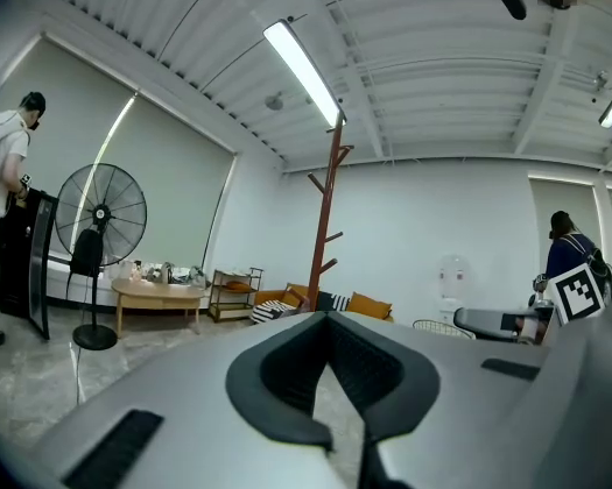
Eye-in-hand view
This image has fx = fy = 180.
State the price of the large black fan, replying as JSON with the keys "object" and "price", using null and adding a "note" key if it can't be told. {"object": "large black fan", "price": null, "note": "The price can't be told from the photo."}
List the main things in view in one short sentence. In view are two people, a large fan, a wooden table, a shelf cart, a sofa with cushions, a wooden coat stand, window blinds, ceiling lights and a gripper with black fingers.
From this vantage point, how far off is the stand at column 326, row 220 (meters)? 0.59 m
What is the depth value of the point at column 239, row 148 (meters)? 2.46 m
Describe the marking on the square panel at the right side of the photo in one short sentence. It has a black-and-white blocky marker pattern, with a black square bordered in white.
